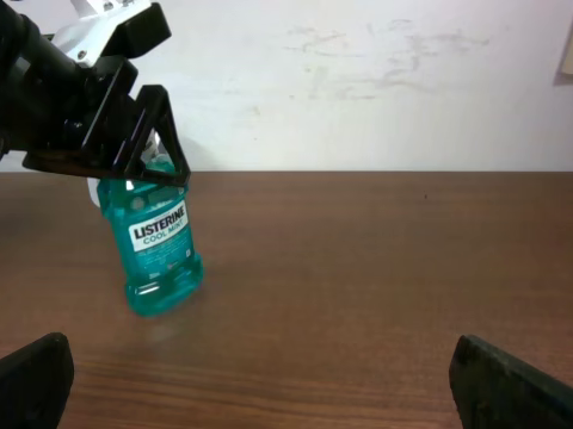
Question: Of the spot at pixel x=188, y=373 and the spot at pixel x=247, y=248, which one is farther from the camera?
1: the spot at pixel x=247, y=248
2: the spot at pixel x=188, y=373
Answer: 1

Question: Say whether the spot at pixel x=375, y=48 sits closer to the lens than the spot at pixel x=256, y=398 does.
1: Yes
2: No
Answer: 2

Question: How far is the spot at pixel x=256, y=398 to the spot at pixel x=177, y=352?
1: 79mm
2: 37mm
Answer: 1

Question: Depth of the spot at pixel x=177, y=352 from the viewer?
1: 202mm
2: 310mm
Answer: 2

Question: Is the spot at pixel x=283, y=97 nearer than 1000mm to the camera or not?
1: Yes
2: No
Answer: 1

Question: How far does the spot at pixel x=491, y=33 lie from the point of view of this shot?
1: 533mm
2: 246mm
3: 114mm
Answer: 1

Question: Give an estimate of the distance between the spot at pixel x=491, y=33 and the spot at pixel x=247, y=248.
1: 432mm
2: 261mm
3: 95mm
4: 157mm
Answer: 1

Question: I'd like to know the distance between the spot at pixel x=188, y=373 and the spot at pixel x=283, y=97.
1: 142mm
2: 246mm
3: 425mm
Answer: 3

